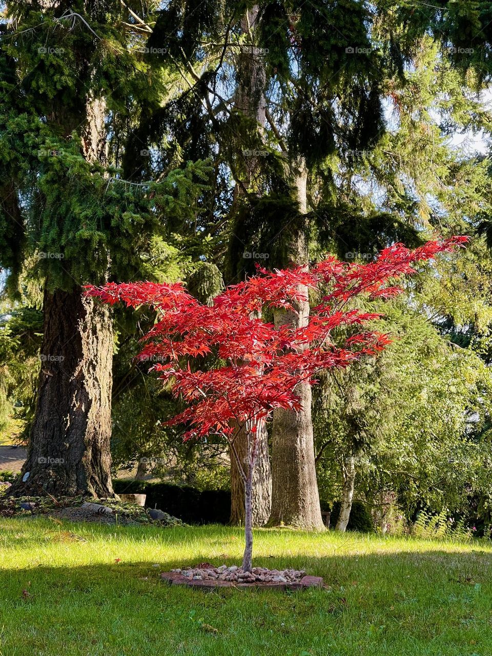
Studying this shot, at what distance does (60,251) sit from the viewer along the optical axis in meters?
7.60

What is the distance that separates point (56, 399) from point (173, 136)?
14.2 feet

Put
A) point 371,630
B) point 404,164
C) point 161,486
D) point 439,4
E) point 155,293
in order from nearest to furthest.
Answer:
point 371,630, point 155,293, point 439,4, point 404,164, point 161,486

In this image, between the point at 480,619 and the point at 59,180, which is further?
the point at 59,180

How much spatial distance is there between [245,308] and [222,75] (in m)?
5.36

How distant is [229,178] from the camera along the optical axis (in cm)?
1080

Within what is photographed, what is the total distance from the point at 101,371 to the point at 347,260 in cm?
404

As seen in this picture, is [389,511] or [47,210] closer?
[47,210]

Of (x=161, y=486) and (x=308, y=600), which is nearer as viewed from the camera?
(x=308, y=600)

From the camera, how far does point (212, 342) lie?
5.68 m

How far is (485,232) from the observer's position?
348 inches

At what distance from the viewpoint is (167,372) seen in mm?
5230

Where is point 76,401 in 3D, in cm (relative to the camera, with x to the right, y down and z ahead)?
(-245, 106, 895)

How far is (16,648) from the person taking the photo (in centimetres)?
338

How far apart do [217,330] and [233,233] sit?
3878 mm

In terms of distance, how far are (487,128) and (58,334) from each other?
32.8ft

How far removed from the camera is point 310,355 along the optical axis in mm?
5344

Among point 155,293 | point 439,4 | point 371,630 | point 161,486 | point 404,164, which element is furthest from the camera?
point 161,486

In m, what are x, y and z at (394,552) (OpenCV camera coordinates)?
(1.74, 2.62, 7.23)

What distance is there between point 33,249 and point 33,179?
2.90ft

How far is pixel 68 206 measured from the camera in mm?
7406

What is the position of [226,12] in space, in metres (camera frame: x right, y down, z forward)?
(-0.28, -4.46, 8.73)

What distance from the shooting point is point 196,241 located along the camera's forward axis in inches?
435
